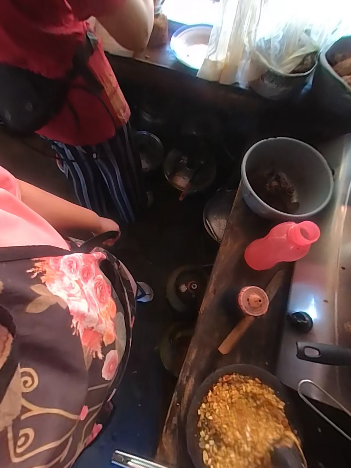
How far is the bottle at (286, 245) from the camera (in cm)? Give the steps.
Opposite edges: (243, 255), (320, 231)
True size ~ 18.1 cm
Apparent size = sqrt((320 - 243)**2 + (255 - 231)**2) = 81 px
Focal length ~ 220 px
Depth = focal length * true size / apparent size = 220 * 18.1 / 81 = 49.2 cm
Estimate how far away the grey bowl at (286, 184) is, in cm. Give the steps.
Opposite edges: (240, 179), (333, 179)
True size ~ 26.0 cm
Apparent size = 333 - 240 = 93 px
Depth = focal length * true size / apparent size = 220 * 26.0 / 93 = 61.5 cm
